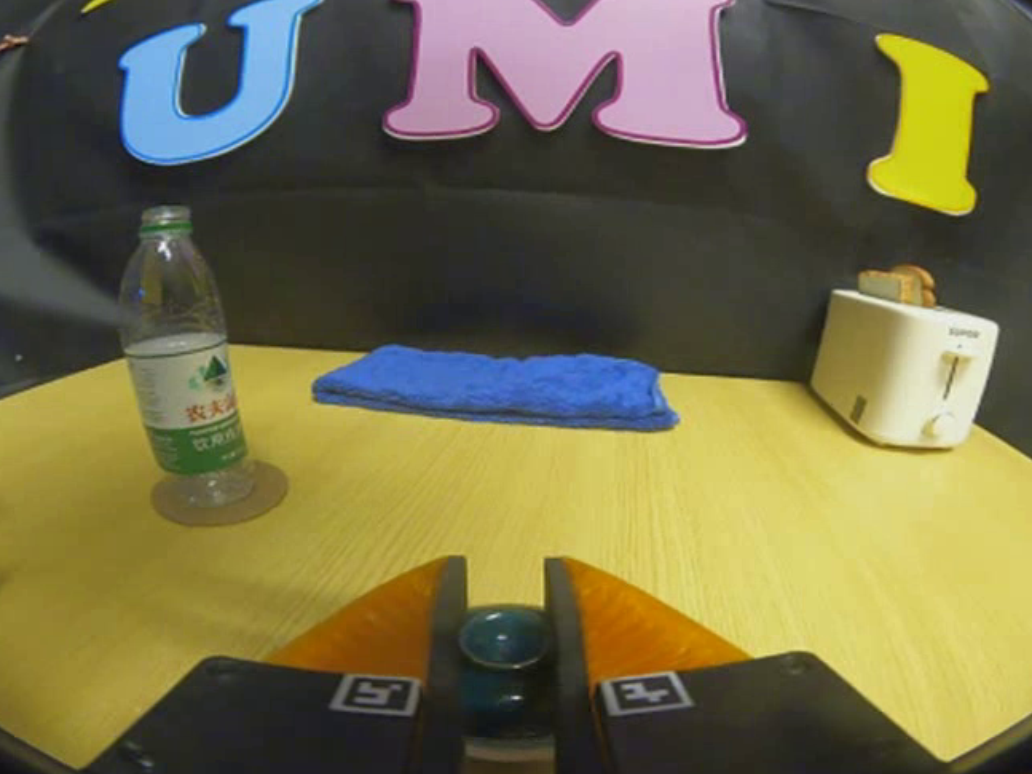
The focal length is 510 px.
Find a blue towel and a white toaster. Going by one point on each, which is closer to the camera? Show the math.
Blue towel: pixel (552, 388), depth ≈ 51.2 cm
White toaster: pixel (900, 372), depth ≈ 36.6 cm
Depths: 36.6 < 51.2
Answer: white toaster
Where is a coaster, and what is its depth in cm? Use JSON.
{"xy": [198, 516], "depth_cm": 27.9}
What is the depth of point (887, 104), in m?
0.376
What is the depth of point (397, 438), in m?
0.433
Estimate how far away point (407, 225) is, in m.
0.569
